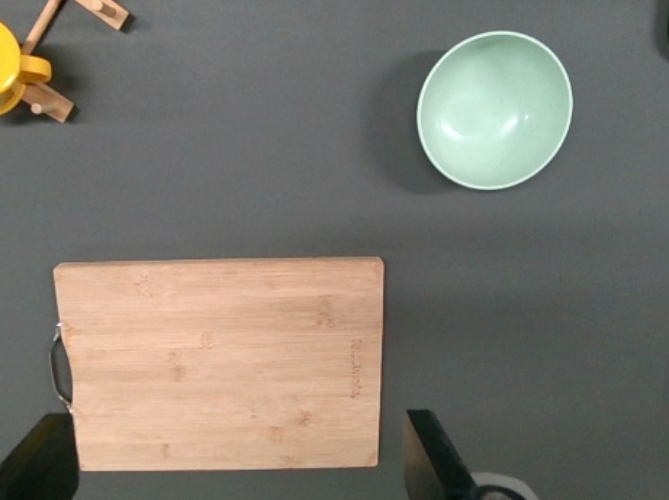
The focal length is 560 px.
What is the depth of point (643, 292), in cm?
58.0
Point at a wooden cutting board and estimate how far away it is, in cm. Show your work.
Position in the image: (212, 365)
Edge pixels: (72, 367), (381, 361)
Apparent span = sqrt((381 - 72)**2 + (367 - 361)**2) = 309 px
True span ~ 32.4 cm
Depth = focal length * true span / apparent span = 560 * 32.4 / 309 = 58.7 cm
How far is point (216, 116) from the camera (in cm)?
53.7
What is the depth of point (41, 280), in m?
0.577
